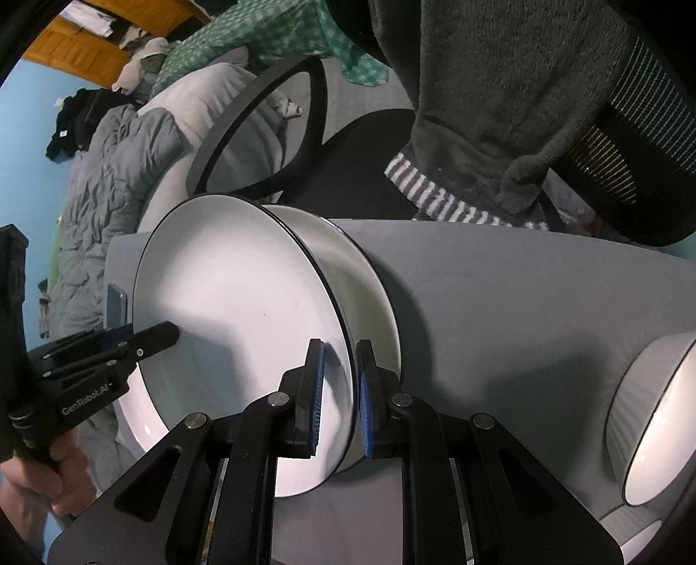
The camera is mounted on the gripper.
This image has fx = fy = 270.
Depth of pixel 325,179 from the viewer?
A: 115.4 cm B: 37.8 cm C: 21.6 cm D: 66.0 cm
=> B
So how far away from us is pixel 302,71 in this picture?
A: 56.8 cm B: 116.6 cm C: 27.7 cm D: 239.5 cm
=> C
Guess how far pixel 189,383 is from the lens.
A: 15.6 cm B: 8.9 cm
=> A
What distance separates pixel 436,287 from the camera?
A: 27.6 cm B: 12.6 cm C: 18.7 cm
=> B
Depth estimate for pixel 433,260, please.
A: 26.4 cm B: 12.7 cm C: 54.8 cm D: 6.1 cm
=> B
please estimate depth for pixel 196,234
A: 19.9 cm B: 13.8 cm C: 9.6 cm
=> B
